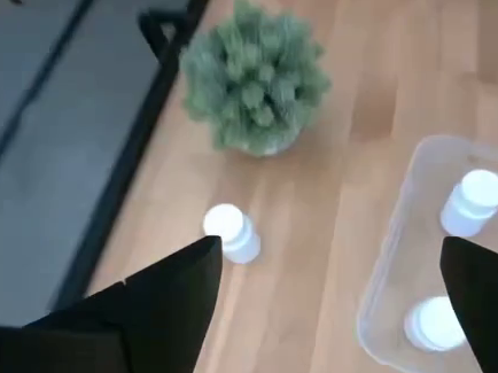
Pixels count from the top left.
Operator: To get to the green plant, does the white cap seen at (224, 216) need to travel up or down in the frame?
A. up
B. down
Robot: A
Operator: Will moving the gripper forward by 40 cm overshoot the green plant at the fingertips?
A. Yes
B. No
Robot: A
Operator: Which sideways direction is toward the white cap seen at (224, 216) for the gripper, left or right?
A. right
B. left
Robot: B
Operator: As seen in the picture, which way should the gripper move horizontally to make room between itself and the green plant?
A. right
B. left
Robot: A
